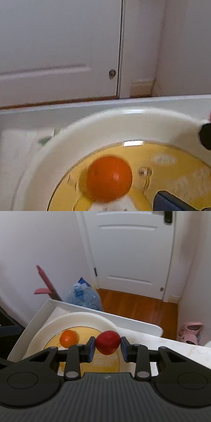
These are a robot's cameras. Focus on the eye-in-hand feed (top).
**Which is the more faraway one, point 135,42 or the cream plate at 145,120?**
point 135,42

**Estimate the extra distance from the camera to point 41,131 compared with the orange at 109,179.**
5.7 centimeters

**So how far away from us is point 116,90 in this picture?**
142.5 centimeters

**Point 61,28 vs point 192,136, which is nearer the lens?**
point 192,136

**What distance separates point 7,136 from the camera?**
24.3 centimeters

